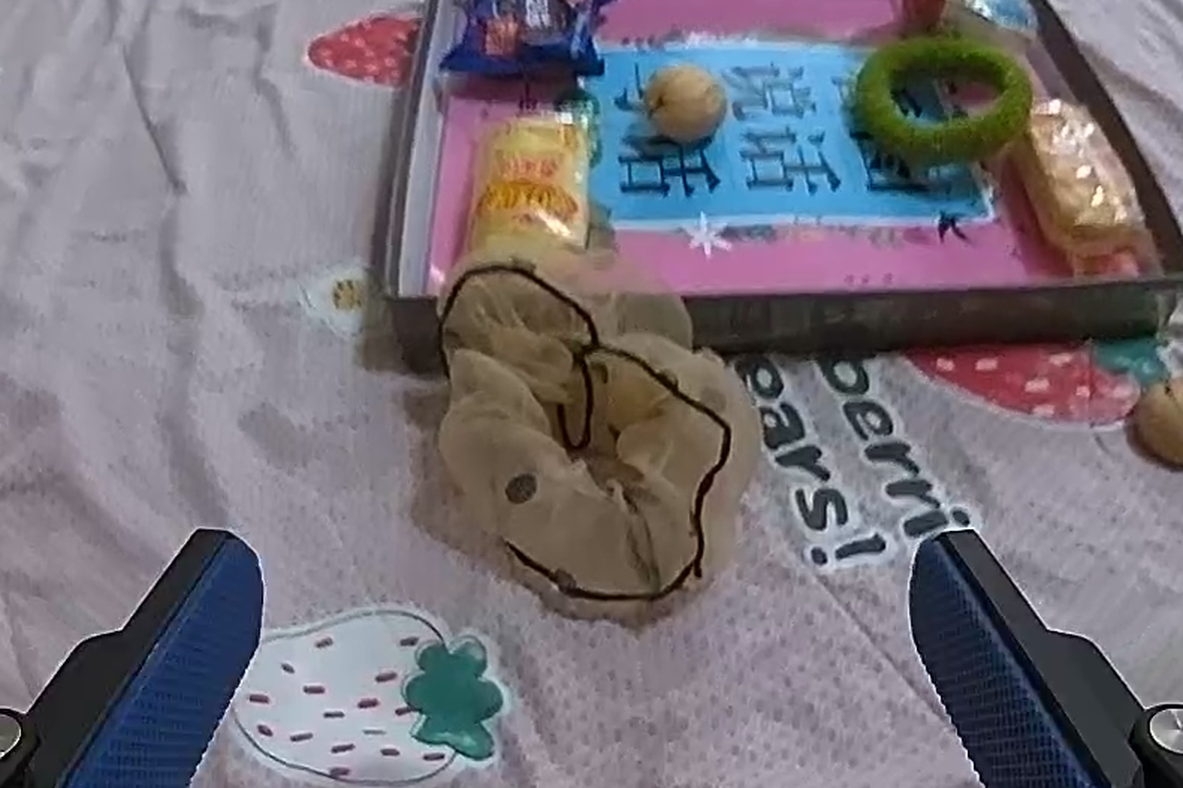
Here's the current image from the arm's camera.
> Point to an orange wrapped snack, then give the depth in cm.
(1074, 175), 33.1 centimetres
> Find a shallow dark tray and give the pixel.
(784, 251)
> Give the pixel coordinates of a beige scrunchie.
(594, 446)
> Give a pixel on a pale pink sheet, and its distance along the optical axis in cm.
(42, 193), 35.3 centimetres
